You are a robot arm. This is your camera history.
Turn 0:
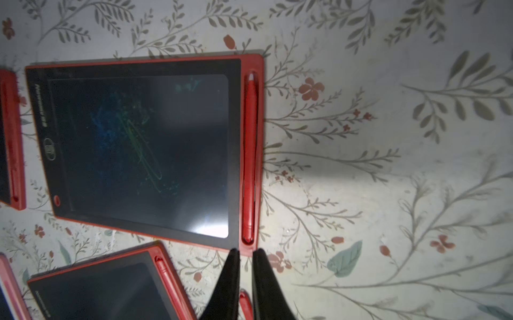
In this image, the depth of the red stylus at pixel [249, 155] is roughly 5.2 inches.
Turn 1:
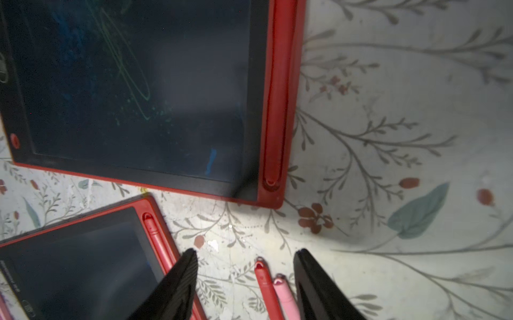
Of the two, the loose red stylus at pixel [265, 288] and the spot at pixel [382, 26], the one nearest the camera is the spot at pixel [382, 26].
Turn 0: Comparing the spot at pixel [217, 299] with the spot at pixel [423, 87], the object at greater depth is the spot at pixel [423, 87].
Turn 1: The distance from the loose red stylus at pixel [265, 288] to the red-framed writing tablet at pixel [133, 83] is 5.8 inches.
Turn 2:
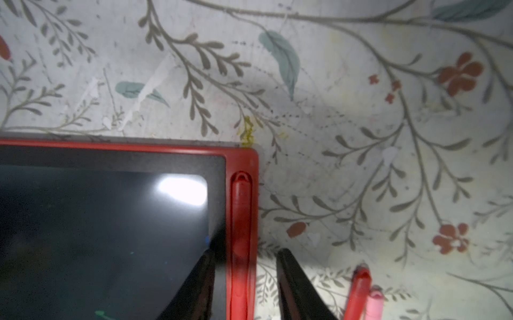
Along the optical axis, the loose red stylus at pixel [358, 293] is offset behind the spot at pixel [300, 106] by 0.8 inches.
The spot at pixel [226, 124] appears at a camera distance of 3.2 inches.
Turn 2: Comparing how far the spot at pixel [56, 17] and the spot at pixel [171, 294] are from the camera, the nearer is the spot at pixel [56, 17].
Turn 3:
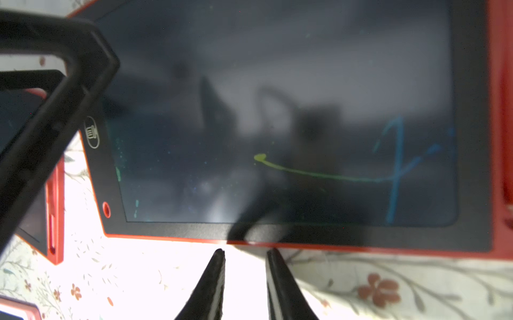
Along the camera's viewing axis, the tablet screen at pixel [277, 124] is 3.3 inches out.
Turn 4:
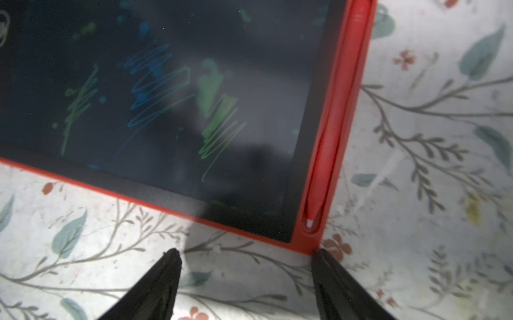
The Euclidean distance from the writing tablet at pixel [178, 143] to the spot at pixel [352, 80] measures 3.9 inches.
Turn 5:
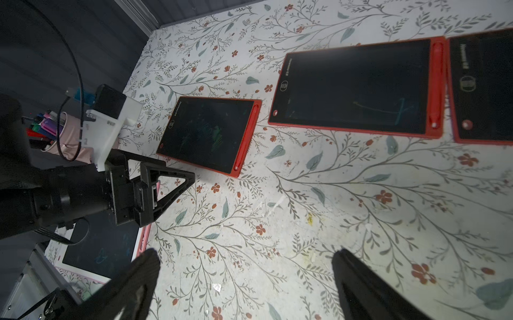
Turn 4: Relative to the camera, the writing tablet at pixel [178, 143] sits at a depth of 3.9 inches.
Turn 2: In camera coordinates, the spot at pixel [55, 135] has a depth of 3.4 inches.
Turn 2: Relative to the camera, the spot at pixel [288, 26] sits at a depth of 2.8 inches.
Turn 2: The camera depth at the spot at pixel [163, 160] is 3.3 inches.
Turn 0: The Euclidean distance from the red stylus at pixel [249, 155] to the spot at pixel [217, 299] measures 3.3 inches.
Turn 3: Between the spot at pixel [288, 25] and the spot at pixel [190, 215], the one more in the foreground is the spot at pixel [288, 25].
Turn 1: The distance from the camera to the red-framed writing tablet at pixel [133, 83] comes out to 4.3 inches.
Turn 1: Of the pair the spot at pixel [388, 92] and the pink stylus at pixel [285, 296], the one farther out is the pink stylus at pixel [285, 296].
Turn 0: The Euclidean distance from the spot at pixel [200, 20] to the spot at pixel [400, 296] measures 9.1 inches.
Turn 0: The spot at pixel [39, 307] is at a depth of 9.2 inches.
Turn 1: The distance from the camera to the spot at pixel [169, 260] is 5.2 inches.
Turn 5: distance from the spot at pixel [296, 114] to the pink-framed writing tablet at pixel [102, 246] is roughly 18.3 inches
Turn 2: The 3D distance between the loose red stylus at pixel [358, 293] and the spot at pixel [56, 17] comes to 7.5 inches.
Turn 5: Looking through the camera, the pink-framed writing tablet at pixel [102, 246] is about 14.9 inches away.
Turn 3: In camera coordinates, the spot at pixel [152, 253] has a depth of 4.9 inches.
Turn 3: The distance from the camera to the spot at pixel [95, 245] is 5.7 inches.
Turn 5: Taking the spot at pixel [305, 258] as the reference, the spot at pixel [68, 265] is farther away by 6.9 inches.
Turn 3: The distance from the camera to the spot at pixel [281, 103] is 3.2 inches.
